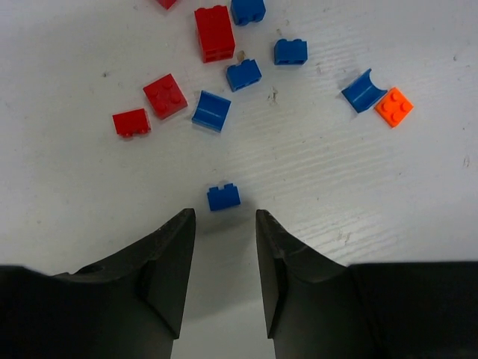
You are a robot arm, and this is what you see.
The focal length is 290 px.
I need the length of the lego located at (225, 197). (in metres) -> 0.016 metres
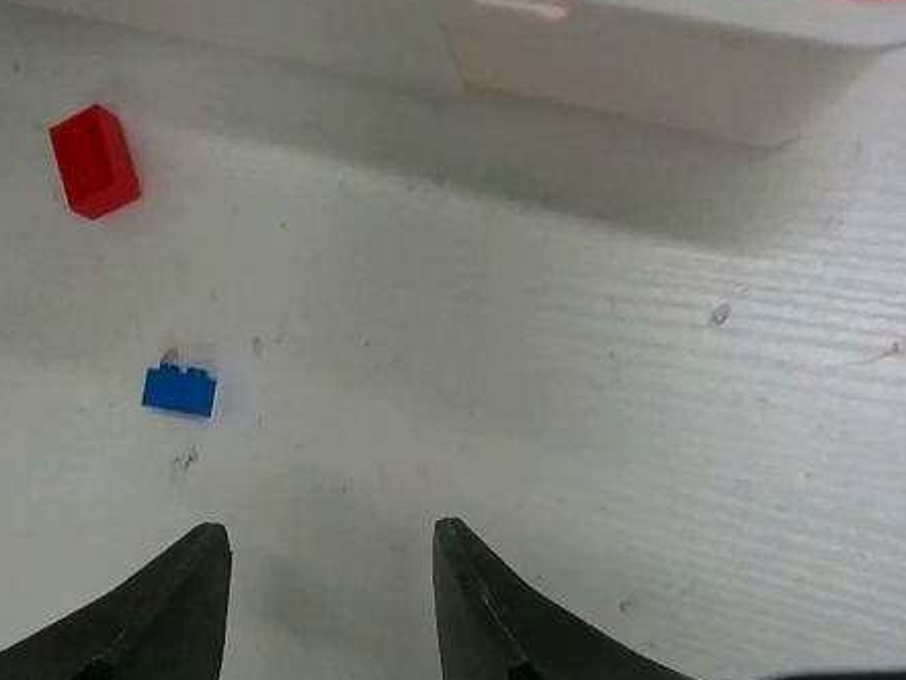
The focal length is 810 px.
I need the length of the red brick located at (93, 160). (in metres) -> 0.026 metres
